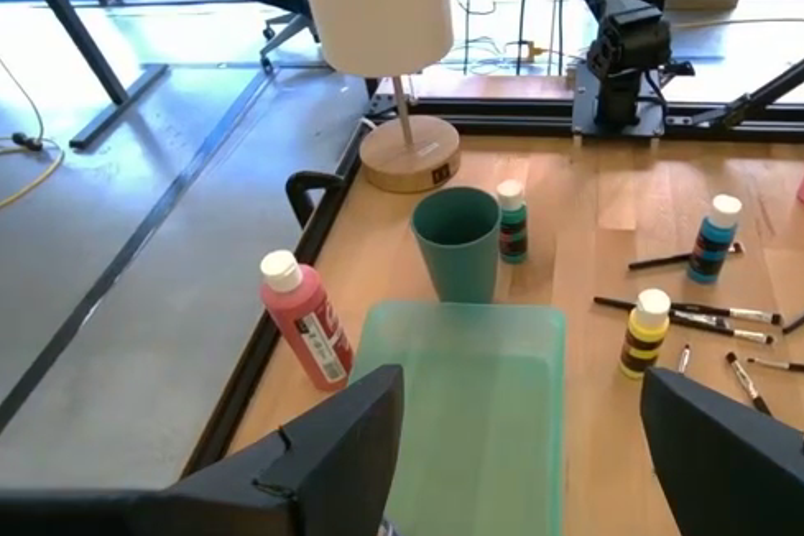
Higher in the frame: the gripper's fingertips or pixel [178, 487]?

the gripper's fingertips

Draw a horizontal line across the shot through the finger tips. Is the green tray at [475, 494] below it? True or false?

true

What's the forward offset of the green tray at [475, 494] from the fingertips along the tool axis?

0.273 m

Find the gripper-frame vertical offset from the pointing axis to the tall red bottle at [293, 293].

down by 0.090 m

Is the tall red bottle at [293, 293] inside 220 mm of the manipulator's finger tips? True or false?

false

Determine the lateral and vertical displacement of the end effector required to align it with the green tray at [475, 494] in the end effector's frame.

left by 0.008 m; down by 0.259 m

